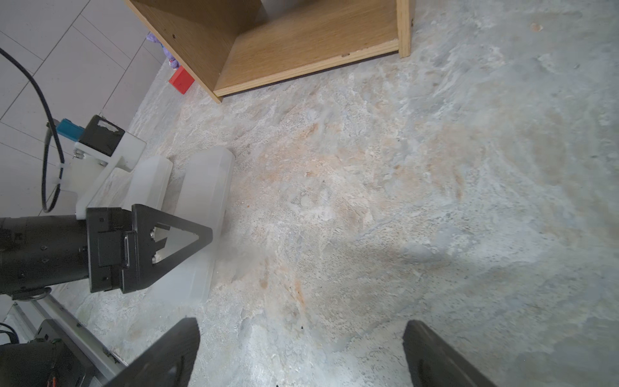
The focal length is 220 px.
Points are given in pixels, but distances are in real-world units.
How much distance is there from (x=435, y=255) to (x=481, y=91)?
6.04 inches

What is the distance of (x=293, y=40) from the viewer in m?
0.33

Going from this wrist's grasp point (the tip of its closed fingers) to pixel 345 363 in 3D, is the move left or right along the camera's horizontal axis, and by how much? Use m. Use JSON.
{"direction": "right", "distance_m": 0.035}

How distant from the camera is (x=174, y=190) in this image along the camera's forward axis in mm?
379

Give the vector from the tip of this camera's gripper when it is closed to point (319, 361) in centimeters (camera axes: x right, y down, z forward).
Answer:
(1.4, 7.4, 8.7)

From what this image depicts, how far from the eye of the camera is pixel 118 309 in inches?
12.85

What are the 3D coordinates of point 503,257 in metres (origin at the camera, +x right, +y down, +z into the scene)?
(0.145, 0.037, 0.154)

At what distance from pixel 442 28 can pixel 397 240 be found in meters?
0.24

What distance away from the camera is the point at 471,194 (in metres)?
0.18

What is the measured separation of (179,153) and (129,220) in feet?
0.83

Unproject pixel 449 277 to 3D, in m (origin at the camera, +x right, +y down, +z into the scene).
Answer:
(0.113, 0.053, 0.164)

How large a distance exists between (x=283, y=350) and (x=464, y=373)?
16.9 cm

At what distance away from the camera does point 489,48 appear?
0.706ft

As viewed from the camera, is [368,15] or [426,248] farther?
[368,15]

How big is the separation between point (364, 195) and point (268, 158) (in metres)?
0.14

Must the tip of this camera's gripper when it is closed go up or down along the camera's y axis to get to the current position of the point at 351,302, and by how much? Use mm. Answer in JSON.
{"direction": "down", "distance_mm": 30}

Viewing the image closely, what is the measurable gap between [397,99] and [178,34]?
33.9 centimetres

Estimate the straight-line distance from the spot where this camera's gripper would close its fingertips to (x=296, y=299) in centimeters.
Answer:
12.0

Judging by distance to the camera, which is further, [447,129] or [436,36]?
[436,36]

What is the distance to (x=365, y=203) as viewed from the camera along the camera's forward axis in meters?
0.21

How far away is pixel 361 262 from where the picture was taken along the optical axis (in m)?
0.20

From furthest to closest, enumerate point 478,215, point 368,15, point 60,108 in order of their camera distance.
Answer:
point 60,108 > point 368,15 > point 478,215

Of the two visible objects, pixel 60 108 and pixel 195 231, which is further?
pixel 60 108

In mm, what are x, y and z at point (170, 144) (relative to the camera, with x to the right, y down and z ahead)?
(-269, -112, 447)

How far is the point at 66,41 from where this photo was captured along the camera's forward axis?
54.9cm

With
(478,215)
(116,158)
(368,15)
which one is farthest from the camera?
(368,15)

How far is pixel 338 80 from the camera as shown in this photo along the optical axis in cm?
29.2
